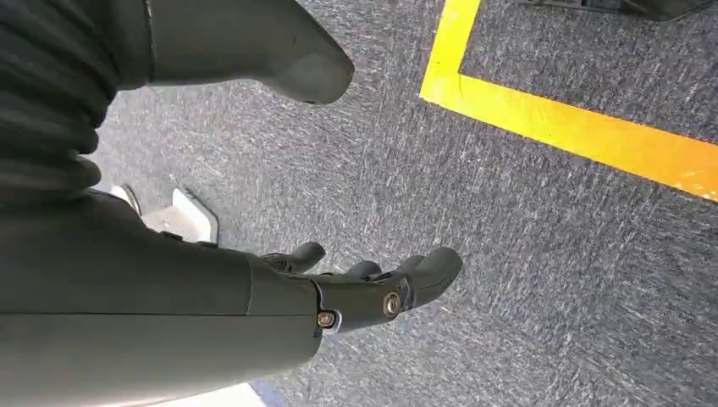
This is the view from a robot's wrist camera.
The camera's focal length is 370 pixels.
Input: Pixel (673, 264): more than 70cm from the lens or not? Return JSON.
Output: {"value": false}
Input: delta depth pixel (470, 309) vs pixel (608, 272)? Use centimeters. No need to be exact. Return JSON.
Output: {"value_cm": 14}
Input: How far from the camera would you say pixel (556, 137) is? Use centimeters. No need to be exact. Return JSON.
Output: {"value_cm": 48}
